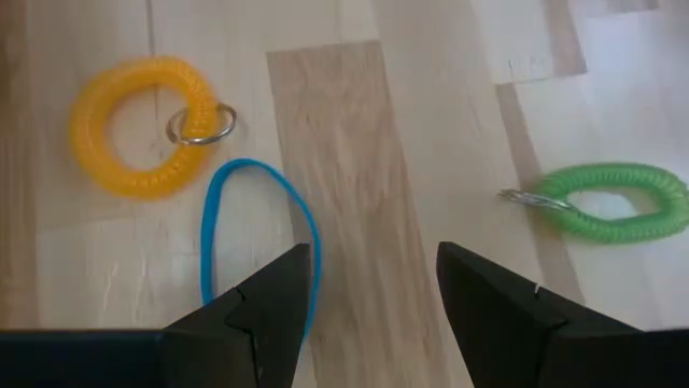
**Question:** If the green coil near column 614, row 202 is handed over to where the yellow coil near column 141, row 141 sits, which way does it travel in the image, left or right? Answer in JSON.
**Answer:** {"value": "left"}

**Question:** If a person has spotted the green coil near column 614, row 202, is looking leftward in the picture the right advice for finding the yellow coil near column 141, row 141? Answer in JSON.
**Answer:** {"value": "yes"}

